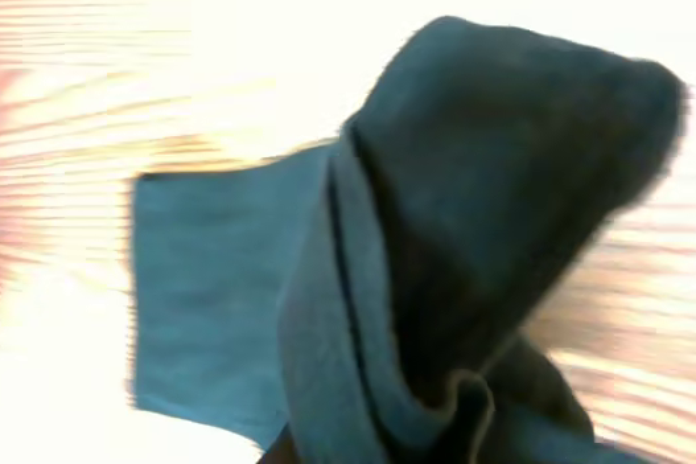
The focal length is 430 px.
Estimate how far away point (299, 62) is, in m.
0.211
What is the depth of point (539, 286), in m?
0.183
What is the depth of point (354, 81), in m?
0.204
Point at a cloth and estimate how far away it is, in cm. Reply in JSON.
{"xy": [417, 226], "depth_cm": 17.1}
